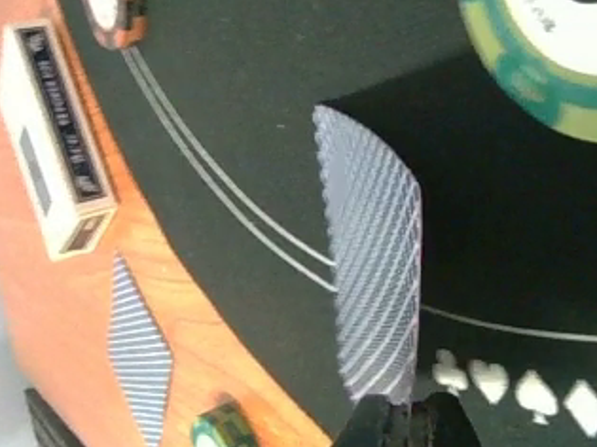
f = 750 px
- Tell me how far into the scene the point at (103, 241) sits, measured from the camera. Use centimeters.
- 35.2 cm.
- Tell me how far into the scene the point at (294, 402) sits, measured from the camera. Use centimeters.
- 21.0 cm.
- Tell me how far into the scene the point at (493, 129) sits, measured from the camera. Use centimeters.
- 11.5 cm.
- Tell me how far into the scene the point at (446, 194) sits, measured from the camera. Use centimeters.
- 13.0 cm.
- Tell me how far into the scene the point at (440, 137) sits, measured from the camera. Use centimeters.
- 12.7 cm.
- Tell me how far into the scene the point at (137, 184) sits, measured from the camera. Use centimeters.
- 28.2 cm.
